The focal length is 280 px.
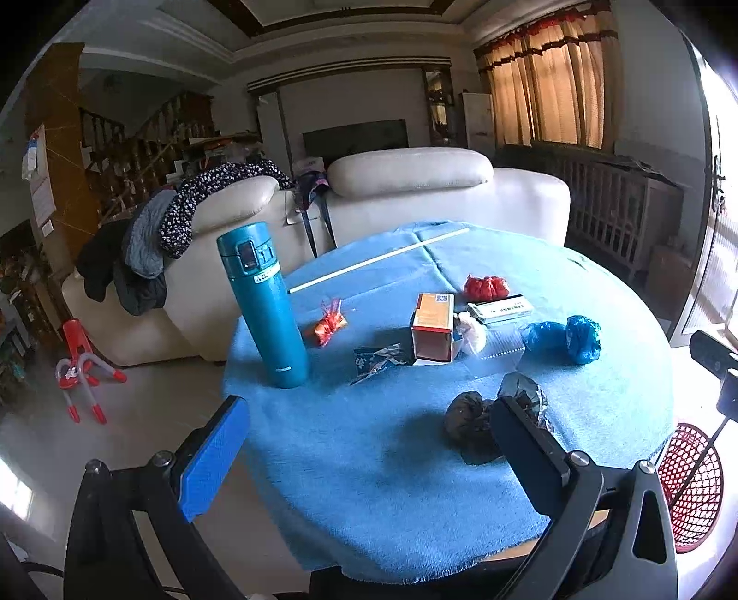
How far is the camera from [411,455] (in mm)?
278

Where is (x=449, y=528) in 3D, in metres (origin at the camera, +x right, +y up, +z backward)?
(0.077, -0.197, -0.201)

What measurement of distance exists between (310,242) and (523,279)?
642 millimetres

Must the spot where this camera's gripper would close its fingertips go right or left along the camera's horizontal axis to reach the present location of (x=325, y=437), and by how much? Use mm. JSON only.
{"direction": "left", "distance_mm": 50}

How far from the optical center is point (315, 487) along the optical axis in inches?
10.15

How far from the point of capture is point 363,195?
80.3cm

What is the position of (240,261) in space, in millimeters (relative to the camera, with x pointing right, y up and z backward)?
(-137, 61, -278)

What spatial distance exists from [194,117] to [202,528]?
4.553 metres

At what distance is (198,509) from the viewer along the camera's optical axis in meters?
0.058

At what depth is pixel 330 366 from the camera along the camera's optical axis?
0.412 meters

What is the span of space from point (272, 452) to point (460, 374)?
261 millimetres

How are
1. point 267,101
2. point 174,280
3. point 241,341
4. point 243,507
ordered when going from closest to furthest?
1. point 241,341
2. point 243,507
3. point 174,280
4. point 267,101

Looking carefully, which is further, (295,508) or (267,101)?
(267,101)

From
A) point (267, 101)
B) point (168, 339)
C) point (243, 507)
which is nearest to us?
point (243, 507)

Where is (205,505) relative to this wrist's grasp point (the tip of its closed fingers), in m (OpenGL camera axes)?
(-0.050, -0.024, 0.067)

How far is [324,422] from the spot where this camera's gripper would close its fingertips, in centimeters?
22.8

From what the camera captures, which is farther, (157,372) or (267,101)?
(267,101)

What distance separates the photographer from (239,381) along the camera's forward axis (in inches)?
15.80

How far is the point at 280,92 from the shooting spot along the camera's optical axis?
3261mm

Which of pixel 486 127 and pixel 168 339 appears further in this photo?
pixel 486 127

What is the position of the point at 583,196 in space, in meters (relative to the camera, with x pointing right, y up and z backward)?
(1.735, 0.965, -1.616)

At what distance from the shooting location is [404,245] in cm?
75.7

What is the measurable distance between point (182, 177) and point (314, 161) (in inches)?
63.48

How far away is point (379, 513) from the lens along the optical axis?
227 mm

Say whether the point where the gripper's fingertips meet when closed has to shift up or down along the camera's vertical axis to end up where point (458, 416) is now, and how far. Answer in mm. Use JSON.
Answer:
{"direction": "down", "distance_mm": 72}

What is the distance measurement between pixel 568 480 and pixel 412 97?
16.269 feet

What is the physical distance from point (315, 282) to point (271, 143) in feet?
14.126
